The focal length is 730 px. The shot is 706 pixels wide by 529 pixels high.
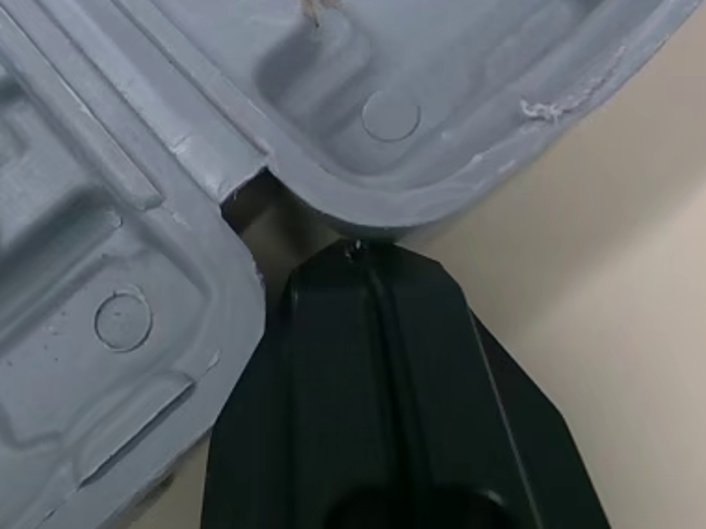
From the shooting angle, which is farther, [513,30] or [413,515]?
[513,30]

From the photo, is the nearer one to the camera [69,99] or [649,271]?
[69,99]

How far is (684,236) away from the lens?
0.381 ft

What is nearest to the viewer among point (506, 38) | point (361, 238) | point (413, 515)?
point (413, 515)

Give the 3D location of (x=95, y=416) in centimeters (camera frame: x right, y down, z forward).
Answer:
(-3.1, 1.8, 8.7)

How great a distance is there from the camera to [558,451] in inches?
2.55

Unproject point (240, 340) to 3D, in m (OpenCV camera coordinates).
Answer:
(-0.012, 0.008, 0.078)

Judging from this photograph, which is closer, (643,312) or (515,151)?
(515,151)

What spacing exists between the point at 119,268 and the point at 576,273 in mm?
66

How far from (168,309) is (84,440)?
0.059ft

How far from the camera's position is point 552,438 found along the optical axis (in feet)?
0.215

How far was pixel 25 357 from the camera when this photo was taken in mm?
92

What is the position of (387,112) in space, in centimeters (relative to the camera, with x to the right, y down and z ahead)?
(0.5, -2.1, 9.9)

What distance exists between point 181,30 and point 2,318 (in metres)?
0.045

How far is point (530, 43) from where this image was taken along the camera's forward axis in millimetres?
102

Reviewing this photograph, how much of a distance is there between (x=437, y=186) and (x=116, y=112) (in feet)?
0.136

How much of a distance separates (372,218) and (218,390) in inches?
0.98

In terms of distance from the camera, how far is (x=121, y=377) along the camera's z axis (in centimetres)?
8.8

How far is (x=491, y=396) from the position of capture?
6.6cm

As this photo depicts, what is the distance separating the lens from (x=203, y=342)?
0.081m

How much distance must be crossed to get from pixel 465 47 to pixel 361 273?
0.147ft

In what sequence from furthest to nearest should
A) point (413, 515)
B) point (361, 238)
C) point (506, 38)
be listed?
point (506, 38) → point (361, 238) → point (413, 515)

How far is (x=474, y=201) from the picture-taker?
85 mm
